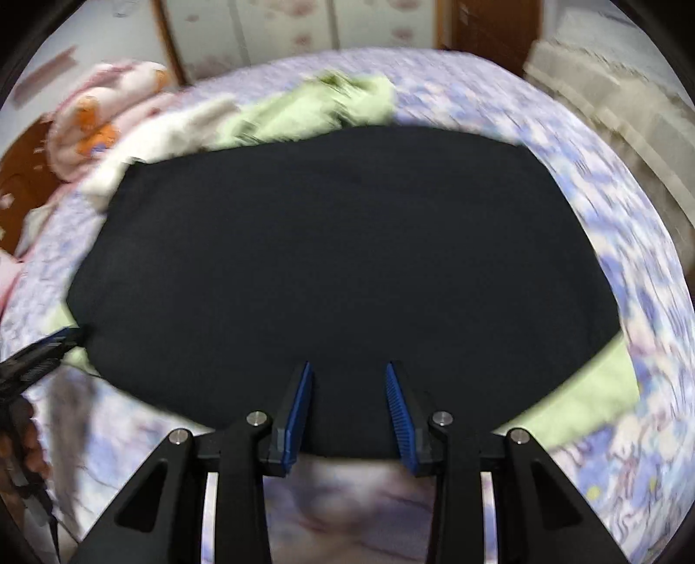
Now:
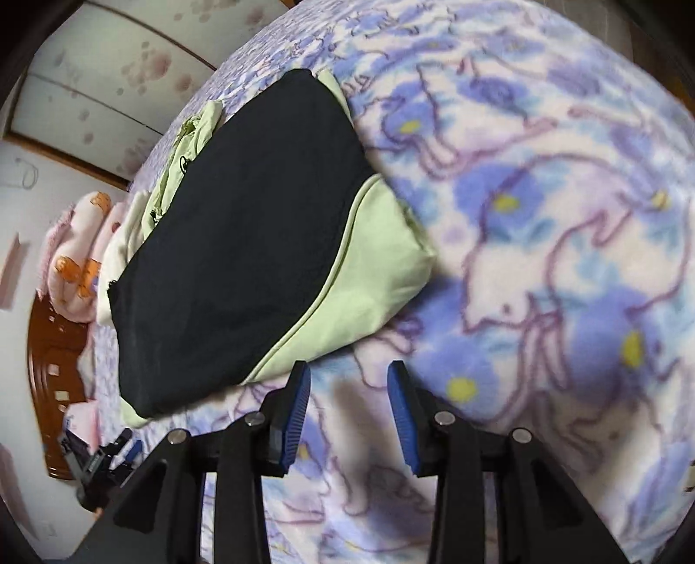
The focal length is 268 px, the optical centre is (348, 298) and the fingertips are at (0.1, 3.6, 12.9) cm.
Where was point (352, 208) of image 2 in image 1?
[592, 360]
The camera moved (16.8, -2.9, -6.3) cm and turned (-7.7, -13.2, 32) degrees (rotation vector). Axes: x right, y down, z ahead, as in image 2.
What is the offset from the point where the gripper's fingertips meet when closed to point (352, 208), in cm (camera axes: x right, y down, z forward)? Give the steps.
Same point in image 1: (592, 360)
Lens distortion: too large to triangulate
Depth by eye: about 13.2 cm
Right of the camera: about 0.2 cm
Down from the camera: about -4.6 cm
Offset = (right, down, depth) - fingertips = (0.2, -4.6, 13.2) - (0.1, 3.6, 12.9) = (0.1, -8.2, 0.3) cm
Between the fingers? no
